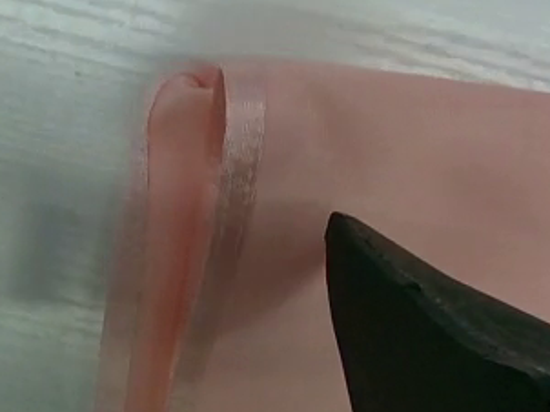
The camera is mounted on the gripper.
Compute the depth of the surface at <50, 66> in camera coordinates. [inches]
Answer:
6.9 inches or so.
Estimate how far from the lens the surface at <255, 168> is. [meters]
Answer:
Roughly 0.177 meters from the viewpoint.
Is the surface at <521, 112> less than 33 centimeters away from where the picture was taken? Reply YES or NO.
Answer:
YES
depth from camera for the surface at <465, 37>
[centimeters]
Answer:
18.7 centimeters or so.
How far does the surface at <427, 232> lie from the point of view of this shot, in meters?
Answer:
Approximately 0.195 meters.
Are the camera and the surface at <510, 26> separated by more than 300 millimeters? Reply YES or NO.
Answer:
NO
